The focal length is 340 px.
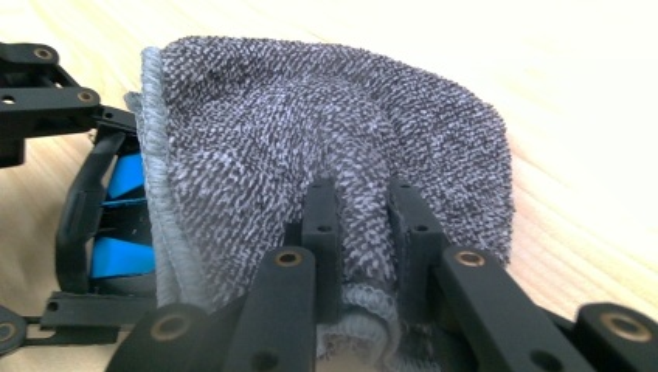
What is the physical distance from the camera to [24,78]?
0.425 feet

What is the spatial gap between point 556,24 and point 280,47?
17.8 cm

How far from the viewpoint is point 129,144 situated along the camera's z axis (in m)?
0.140

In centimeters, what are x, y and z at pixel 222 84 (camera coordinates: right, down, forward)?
(-3.3, -3.1, 10.4)

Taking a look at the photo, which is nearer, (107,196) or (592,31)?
(107,196)

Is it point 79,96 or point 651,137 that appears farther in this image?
point 651,137

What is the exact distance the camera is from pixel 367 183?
0.299 ft

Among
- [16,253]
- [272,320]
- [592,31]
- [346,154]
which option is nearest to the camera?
[272,320]

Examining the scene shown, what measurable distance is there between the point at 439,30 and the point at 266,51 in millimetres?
134

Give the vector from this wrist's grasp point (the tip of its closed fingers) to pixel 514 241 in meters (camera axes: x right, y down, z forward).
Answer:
(0.069, 0.017, 0.028)

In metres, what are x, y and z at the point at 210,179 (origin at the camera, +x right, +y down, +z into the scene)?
(-0.030, -0.002, 0.086)

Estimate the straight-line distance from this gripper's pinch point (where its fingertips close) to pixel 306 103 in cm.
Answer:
3.8

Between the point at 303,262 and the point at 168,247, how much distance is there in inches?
1.49

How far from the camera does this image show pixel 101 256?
0.121 meters

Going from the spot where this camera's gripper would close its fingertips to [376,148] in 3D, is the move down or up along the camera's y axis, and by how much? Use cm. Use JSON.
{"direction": "up", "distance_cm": 1.8}

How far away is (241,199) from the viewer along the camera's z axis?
0.287ft

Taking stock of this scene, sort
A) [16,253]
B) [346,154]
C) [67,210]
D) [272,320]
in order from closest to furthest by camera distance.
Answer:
[272,320] → [346,154] → [67,210] → [16,253]

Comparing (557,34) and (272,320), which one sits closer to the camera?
(272,320)

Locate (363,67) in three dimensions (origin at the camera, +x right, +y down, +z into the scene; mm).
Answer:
(14, -47, 133)

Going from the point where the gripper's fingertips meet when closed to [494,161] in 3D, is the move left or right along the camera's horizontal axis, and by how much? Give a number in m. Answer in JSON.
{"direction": "right", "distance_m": 0.051}

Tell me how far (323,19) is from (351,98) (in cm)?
12.1

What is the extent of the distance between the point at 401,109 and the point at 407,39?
0.097 metres

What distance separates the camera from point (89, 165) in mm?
133

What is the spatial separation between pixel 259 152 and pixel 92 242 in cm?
7.9

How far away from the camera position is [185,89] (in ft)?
0.318

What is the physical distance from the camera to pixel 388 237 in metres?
0.083

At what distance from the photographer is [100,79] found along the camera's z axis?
0.669 feet
